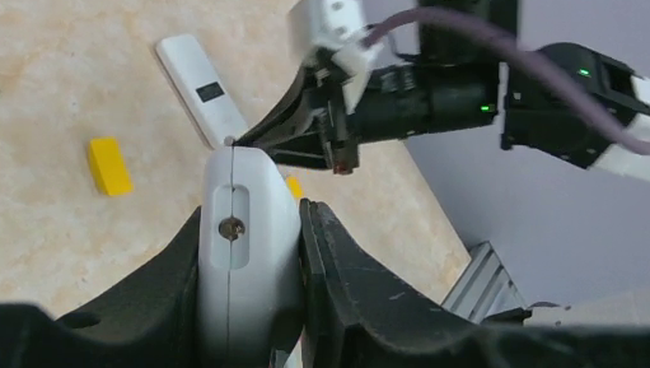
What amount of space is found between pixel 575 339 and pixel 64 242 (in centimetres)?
45.2

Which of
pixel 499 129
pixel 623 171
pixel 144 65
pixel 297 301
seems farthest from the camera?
pixel 499 129

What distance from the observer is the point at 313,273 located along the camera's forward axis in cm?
11.0

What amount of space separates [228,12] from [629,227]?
63.1 cm

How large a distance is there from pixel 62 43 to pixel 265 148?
224 mm

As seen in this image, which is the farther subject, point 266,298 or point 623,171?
point 623,171

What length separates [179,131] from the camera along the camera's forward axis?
55.8cm

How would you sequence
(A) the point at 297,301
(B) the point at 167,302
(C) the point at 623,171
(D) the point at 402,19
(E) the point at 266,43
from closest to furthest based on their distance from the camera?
1. (B) the point at 167,302
2. (A) the point at 297,301
3. (D) the point at 402,19
4. (C) the point at 623,171
5. (E) the point at 266,43

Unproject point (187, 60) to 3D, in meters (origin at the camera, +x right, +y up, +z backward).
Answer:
(-0.151, 0.135, -0.580)

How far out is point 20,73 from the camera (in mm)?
448

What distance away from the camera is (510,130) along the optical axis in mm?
401

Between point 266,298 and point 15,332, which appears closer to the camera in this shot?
point 15,332

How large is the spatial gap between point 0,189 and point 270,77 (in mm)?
376

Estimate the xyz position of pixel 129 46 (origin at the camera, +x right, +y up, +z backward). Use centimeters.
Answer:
(-20.6, 14.4, -54.9)

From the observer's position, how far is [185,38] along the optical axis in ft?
1.93

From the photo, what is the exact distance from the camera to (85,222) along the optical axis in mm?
446

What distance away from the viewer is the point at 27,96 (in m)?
0.45

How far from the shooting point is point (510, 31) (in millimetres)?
379

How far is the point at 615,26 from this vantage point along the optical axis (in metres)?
0.74

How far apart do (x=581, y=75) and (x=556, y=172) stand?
0.49 metres

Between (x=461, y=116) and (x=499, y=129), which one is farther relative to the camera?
(x=499, y=129)

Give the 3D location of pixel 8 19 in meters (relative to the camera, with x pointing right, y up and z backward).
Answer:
(-0.286, 0.148, -0.457)

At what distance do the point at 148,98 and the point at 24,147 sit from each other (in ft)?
0.47
